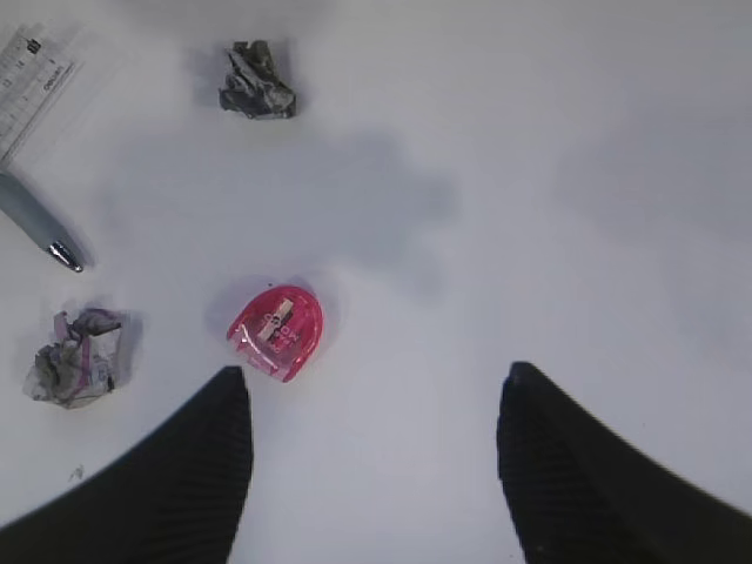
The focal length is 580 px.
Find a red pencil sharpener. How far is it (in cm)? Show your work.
Pixel: (275, 334)
Edges: (250, 364), (309, 294)
Span in pixels = √((309 − 250)² + (364 − 294)²) = 92 px
Real span ≈ 4.1 cm
Distance from the camera = focal length × real span ÷ span in pixels = 580 × 4.1 ÷ 92 = 25.8 cm
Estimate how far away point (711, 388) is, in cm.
28.2
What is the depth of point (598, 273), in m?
0.280
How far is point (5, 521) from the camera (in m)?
0.267
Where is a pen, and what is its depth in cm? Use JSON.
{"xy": [19, 205], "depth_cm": 26.1}
